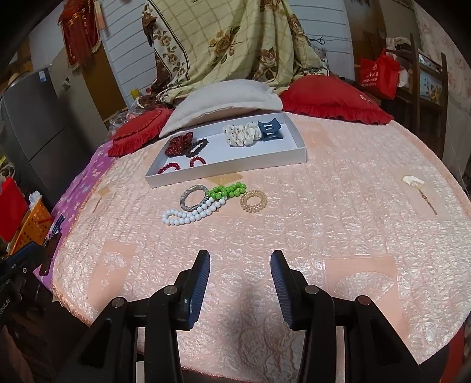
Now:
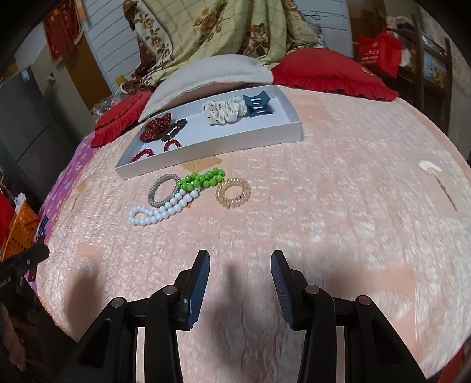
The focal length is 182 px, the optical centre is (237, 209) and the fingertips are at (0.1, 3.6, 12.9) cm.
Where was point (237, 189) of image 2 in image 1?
[257, 199]
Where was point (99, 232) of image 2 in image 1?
[130, 230]
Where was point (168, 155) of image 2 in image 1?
[195, 170]
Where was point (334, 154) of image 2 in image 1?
[331, 173]
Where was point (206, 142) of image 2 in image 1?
[228, 161]
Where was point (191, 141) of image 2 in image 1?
[214, 159]
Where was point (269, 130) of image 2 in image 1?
[280, 154]
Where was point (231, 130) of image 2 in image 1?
[249, 152]
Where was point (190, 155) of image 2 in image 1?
[215, 171]
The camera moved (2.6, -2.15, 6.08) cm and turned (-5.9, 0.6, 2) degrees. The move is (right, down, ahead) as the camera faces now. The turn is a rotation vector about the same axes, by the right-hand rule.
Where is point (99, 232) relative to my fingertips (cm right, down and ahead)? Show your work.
Match in image 1: (130, 230)
Lens distortion: too large to triangulate
Estimated depth ~ 23.7 cm
Right of the camera ~ -22.8 cm
Down from the camera ~ 3.7 cm
From the fingertips = (right, down, depth) - fingertips = (-22.8, 3.7, 23.7) - (0.1, 3.6, 12.9) = (-22.9, 0.1, 10.8) cm
Between the fingers? no
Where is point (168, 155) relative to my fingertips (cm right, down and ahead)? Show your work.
Match in image 1: (195, 170)
Lens distortion: too large to triangulate
Estimated depth ~ 26.2 cm
Right of the camera ~ -10.7 cm
Down from the camera ~ -8.4 cm
From the fingertips = (right, down, depth) - fingertips = (-10.7, -8.4, 26.2) - (0.1, 3.6, 12.9) = (-10.8, -12.0, 13.3) cm
Between the fingers? no
